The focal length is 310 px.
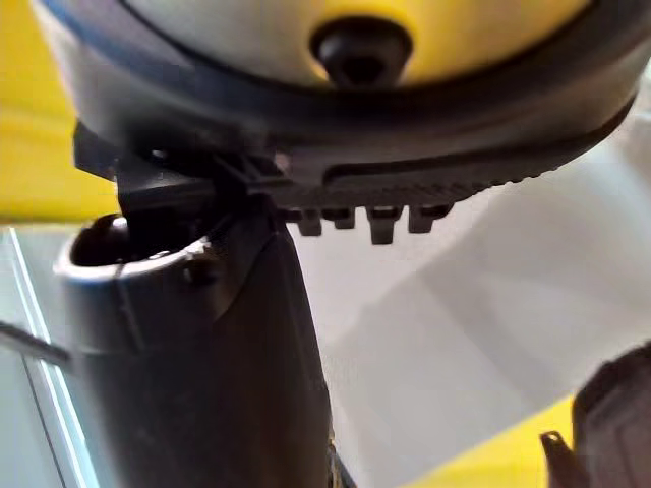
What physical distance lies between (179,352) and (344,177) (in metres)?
0.045

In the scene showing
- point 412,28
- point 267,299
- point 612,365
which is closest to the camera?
point 412,28

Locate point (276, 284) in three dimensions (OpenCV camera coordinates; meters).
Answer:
(-0.012, 0.008, 0.068)

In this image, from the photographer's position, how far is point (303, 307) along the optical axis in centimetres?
7.7

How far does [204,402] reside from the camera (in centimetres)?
5.7

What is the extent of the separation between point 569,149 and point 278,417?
0.273ft

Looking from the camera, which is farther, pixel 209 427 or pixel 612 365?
pixel 612 365

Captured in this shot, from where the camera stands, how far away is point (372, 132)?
0.177 ft

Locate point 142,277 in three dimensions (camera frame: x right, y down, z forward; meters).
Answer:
(-0.030, 0.005, 0.050)

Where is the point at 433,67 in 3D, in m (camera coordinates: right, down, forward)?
(0.016, -0.029, 0.049)

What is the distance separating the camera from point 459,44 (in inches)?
1.83

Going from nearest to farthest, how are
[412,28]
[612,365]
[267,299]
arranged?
[412,28] → [267,299] → [612,365]

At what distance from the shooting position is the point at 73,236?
59 mm

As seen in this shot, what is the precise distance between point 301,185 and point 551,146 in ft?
0.167

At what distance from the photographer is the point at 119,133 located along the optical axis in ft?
0.199

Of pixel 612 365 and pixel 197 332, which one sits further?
pixel 612 365

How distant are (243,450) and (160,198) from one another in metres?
0.052

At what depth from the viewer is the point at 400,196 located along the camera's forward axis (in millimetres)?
72

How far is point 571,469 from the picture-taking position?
0.196m

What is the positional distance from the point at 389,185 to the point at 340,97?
0.074ft

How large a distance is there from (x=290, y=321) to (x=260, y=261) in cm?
1.7

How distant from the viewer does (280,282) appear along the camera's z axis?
0.069m

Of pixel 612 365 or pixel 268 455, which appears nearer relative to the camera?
pixel 268 455
